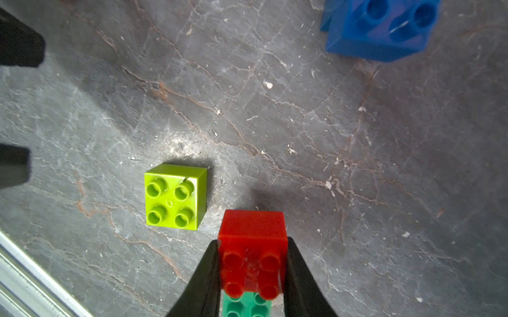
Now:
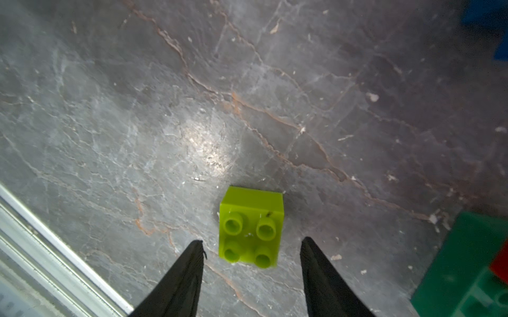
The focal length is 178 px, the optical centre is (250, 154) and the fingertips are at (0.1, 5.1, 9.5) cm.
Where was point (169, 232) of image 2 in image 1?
[109, 212]
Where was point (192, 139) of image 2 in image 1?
[127, 122]
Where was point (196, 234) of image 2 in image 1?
[134, 213]
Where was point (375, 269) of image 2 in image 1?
[291, 233]
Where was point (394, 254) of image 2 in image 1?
[304, 219]
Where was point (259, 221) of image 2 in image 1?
[176, 185]
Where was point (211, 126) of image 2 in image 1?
[143, 110]
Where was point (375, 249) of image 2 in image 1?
[288, 216]
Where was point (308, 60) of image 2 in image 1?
[216, 56]
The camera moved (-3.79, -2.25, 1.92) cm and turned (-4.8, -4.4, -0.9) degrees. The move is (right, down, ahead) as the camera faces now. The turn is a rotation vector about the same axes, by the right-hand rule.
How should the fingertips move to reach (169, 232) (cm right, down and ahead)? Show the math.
Same point in image 1: (109, 212)
Lens distortion: small
Corrected for the turn = (109, 212) rotated by (4.8, 4.4, 0.9) degrees = (132, 191)
Parallax in y = 191 - 232 = -41 px
Pixels from centre = 191 - 154 = 37 px
Depth = (focal length * move down - pixels from centre * move ahead) / parallax = (178 * (-2.25) - 37 * 1.92) / (-41) = (-400.5 - 71.04) / (-41) = -471.54 / (-41) = 11.5 cm
Right of the camera: about -5.2 cm
Down from the camera: about 4.7 cm
From the fingertips = (right, down, depth) - fingertips = (-5.2, 4.7, 11.5) - (0.1, 5.1, 9.5) = (-5.3, -0.4, 2.0) cm
Would the fingertips close on that exact spot? no
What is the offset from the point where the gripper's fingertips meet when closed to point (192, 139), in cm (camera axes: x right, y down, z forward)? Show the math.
Same point in image 1: (127, 122)
Lens distortion: small
Corrected for the turn = (127, 122) rotated by (4.8, 4.4, 0.9) degrees = (145, 106)
Parallax in x = 145 - 192 = -47 px
Pixels from centre = 145 - 250 = -105 px
Depth = (focal length * move right - pixels from centre * move ahead) / parallax = (178 * (-3.79) - (-105) * 1.92) / (-47) = (-674.62 - (-201.6)) / (-47) = -473.02 / (-47) = 10.1 cm
Right of the camera = (x - centre x) * depth / focal length = (192 - 250) * 10.1 / 178 = -3.3 cm
Down from the camera = (y - centre y) * depth / focal length = (139 - 154) * 10.1 / 178 = -0.9 cm
From the fingertips = (right, down, depth) - fingertips = (-3.3, -0.9, 10.1) - (0.1, 5.1, 9.5) = (-3.4, -6.0, 0.6) cm
Would the fingertips close on that exact spot? no
